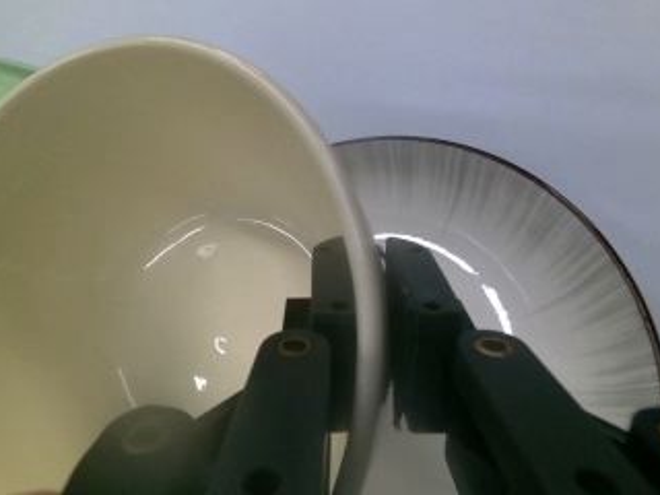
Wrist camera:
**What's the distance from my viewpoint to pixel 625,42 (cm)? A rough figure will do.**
19 cm

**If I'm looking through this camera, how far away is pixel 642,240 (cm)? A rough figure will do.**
16 cm

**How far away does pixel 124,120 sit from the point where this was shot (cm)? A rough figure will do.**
12 cm

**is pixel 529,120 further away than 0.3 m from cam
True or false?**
false

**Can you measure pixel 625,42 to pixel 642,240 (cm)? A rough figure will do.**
9 cm

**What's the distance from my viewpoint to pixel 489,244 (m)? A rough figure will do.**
0.17 m

